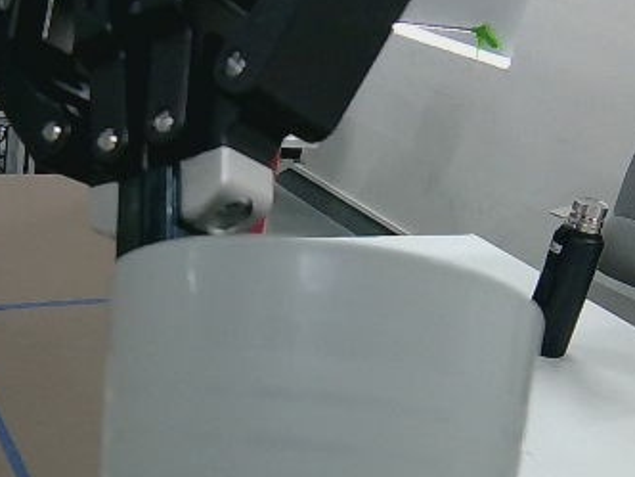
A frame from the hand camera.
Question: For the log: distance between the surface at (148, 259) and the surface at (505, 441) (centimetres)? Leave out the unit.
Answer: 8.5

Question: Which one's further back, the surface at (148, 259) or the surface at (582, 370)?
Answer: surface at (582, 370)

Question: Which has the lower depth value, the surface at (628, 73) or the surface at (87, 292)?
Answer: surface at (87, 292)

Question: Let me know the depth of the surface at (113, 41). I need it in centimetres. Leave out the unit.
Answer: 22.4

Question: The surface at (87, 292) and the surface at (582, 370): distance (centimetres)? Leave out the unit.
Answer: 71.9

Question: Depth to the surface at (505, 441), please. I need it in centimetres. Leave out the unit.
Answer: 18.7

